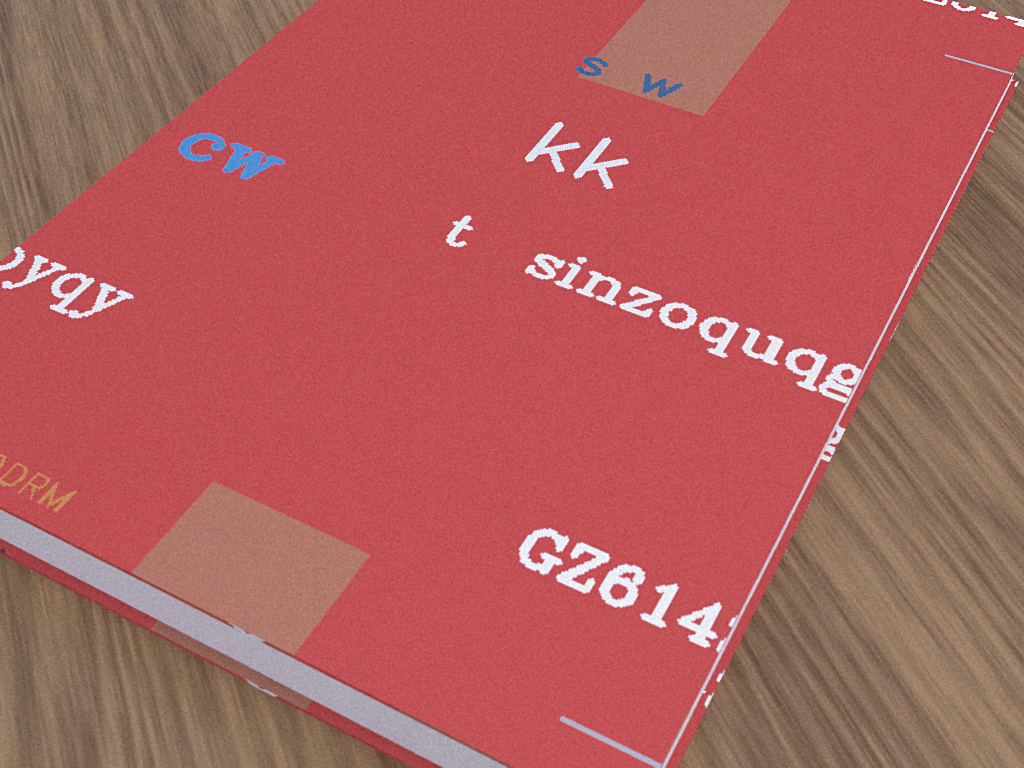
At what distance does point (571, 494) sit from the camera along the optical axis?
0.701 feet

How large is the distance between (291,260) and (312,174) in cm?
2.6

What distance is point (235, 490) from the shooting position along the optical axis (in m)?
0.214

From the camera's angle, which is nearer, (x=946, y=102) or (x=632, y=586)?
(x=632, y=586)

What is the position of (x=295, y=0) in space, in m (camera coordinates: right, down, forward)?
(-0.056, -0.099, 0.345)

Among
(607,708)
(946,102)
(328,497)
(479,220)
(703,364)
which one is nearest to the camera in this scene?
(607,708)

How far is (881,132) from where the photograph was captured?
280 mm

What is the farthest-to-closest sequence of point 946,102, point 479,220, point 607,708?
point 946,102
point 479,220
point 607,708

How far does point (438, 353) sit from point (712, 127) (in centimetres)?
8.7

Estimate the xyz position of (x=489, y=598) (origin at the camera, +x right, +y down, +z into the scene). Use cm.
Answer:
(-0.3, 3.2, 20.0)

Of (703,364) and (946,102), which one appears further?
(946,102)

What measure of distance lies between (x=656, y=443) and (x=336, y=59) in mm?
129

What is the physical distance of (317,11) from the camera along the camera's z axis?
0.311 meters

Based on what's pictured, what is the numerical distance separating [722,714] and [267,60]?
176 mm

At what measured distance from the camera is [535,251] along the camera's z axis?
0.832ft

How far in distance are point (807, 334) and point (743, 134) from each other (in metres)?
0.060

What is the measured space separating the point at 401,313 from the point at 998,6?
198mm

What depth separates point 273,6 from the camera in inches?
13.51

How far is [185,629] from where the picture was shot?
21.2cm

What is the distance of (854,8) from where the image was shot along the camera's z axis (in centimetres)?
31.4

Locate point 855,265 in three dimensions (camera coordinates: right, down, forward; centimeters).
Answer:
(6.5, -2.2, 25.2)

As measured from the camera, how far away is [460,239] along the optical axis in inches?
10.08
